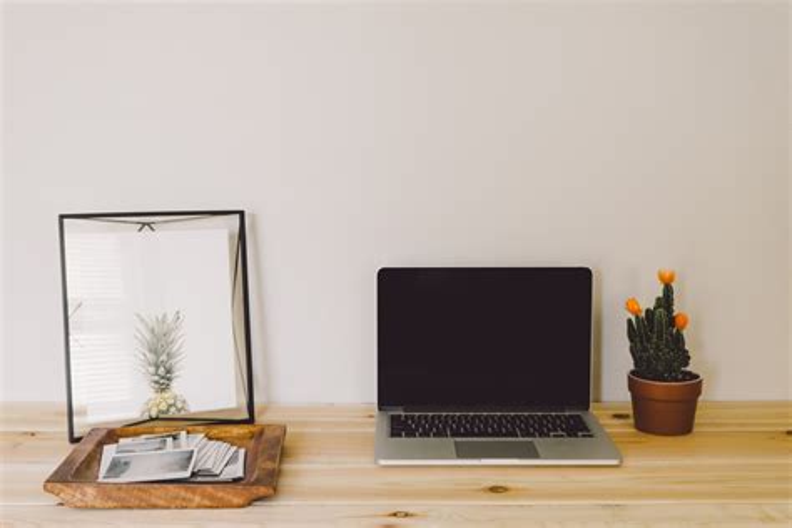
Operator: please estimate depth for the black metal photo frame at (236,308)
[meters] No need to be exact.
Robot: 1.6 m
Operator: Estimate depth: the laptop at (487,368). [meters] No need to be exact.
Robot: 1.6 m
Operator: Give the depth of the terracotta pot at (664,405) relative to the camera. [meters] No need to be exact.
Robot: 1.5 m
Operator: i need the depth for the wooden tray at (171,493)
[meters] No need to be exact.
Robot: 1.4 m
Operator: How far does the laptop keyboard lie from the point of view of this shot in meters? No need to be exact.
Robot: 1.6 m
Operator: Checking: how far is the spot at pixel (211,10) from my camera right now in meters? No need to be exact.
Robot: 1.6 m
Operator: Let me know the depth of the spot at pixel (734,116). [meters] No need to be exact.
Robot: 1.6 m
